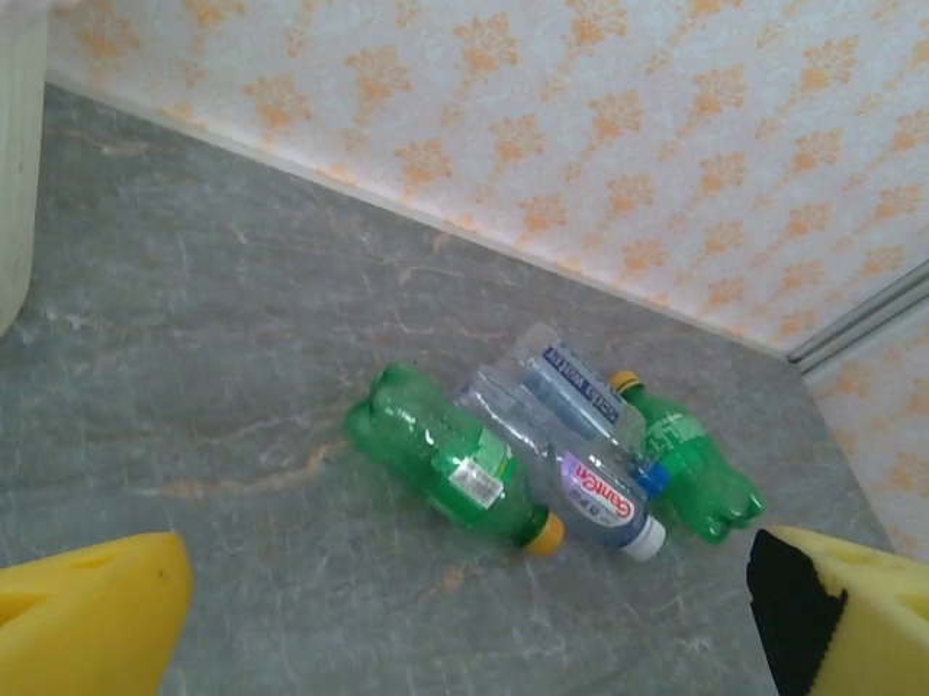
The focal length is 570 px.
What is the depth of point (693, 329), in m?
0.703
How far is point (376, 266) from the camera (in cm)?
49.3
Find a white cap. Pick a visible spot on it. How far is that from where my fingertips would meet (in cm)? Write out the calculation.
Where the fingertips would meet: at (464, 560), depth ≈ 9.4 cm
White cap: at (649, 540), depth ≈ 39.8 cm
Forward = object depth - fingertip depth = 39.8 - 9.4 = 30.4 cm
Right of the fingertips ≈ 13.3 cm
Down from the fingertips ≈ 9.9 cm
Distance = √(forward² + right² + down²) = √(30.4² + 13.3² + 9.9²) = 34.6 cm
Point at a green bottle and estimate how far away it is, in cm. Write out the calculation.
Pixel: (450, 460)
Edge pixels: (369, 393), (556, 547)
Size in pixels = √((556 - 369)² + (547 - 393)²) = 242 px
True size ≈ 15.9 cm
Distance = focal length × true size / size in pixels = 570 × 15.9 / 242 = 37.5 cm
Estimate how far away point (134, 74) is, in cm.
47.4
